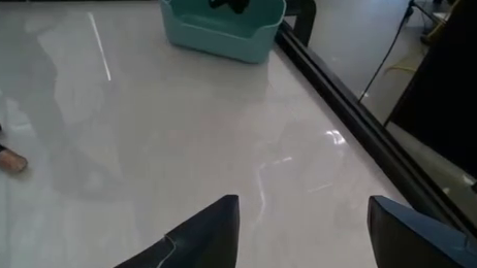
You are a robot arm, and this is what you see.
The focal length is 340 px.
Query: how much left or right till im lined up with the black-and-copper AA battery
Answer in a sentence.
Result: The off-center distance of the black-and-copper AA battery from the gripper centerline is 8.6 inches left.
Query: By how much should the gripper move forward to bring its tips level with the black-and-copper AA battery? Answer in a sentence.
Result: Along the gripper's pointing direction, the black-and-copper AA battery lies ahead of the fingertips by 5.8 inches.
